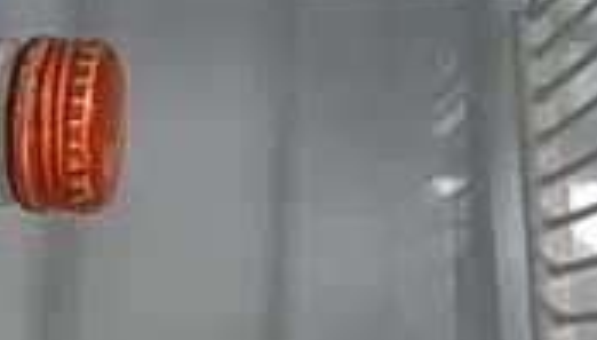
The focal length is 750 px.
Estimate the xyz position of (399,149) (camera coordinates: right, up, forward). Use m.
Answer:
(0.041, 0.009, 0.333)

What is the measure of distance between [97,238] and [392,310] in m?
0.126

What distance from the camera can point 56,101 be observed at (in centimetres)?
13.6

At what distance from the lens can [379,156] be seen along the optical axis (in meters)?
0.332

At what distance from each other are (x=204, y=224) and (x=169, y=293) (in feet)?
0.105

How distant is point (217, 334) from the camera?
1.020 ft

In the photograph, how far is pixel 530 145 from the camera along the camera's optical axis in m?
0.312

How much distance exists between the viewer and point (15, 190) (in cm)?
14.1

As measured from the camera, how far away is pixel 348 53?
337 mm

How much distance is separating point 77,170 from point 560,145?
0.214m

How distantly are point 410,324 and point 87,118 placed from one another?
8.36 inches

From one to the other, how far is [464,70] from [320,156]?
74 mm

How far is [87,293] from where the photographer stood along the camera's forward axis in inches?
12.13

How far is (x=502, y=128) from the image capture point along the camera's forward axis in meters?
0.339

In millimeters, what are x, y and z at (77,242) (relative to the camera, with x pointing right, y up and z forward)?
(-95, -31, 311)

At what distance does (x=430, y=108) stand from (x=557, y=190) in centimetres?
6.4

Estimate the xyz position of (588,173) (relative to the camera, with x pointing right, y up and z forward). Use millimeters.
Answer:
(112, 0, 321)

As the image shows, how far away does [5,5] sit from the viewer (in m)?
0.323
